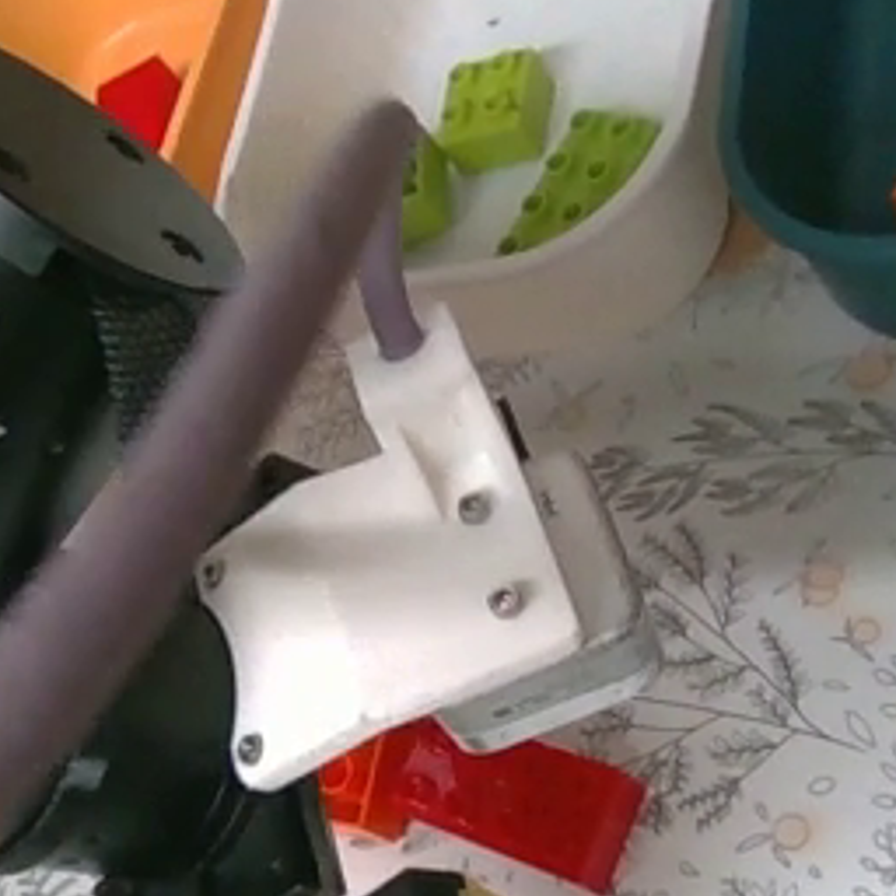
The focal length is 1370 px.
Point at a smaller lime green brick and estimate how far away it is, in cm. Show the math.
Location: (498, 96)
Opposite edges: (443, 122), (556, 98)
Size in pixels = sqrt((556 - 443)^2 + (122 - 98)^2) = 116 px
Real size ≈ 3.9 cm
Depth = focal length * real size / size in pixels = 1370 * 3.9 / 116 = 46.1 cm
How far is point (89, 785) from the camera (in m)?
0.232
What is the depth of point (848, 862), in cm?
33.1
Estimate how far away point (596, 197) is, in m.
0.427
